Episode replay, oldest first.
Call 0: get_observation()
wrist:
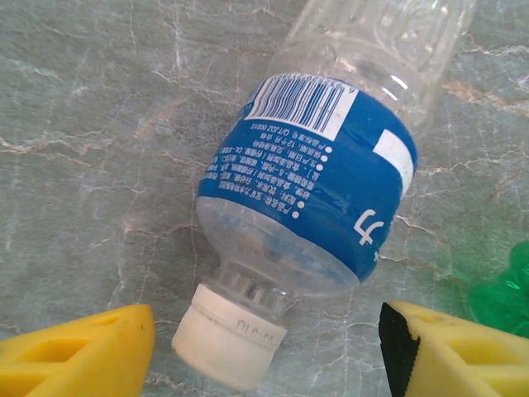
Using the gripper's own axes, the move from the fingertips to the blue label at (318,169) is 1.3 centimetres to the right, 4.3 centimetres up and 0.9 centimetres forward.
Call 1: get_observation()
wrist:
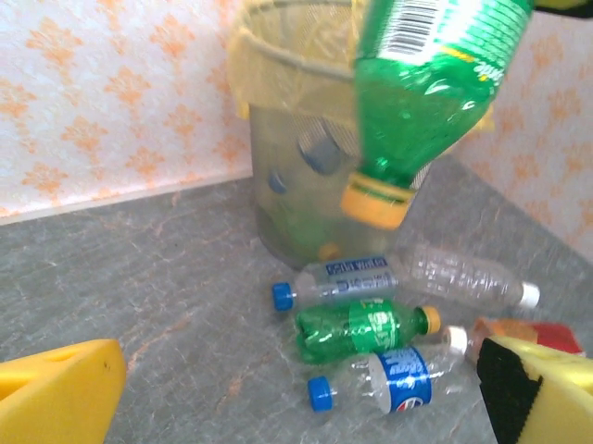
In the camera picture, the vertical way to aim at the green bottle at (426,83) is up.
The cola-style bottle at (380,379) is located 28.4 centimetres from the end effector's fingertips.
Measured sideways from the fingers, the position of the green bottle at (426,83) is 4.7 centimetres to the right.
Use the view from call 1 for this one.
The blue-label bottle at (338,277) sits 33.2 centimetres from the gripper's fingertips.
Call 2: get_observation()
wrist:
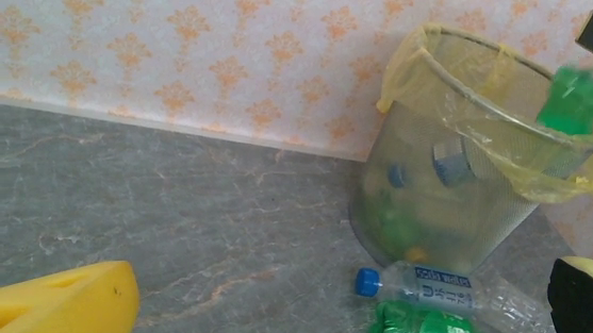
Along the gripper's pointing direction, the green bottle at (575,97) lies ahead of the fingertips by 33.5 centimetres.
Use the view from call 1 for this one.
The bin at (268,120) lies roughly 31.5 centimetres from the fingertips.
